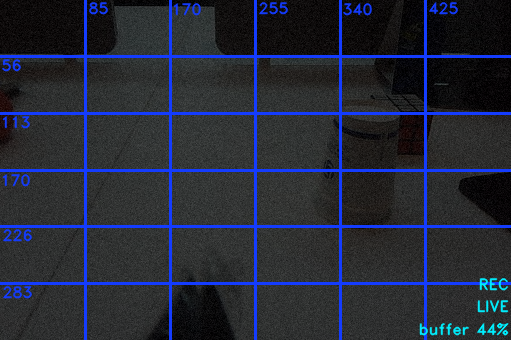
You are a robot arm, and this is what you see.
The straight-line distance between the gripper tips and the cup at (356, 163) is 271 mm.
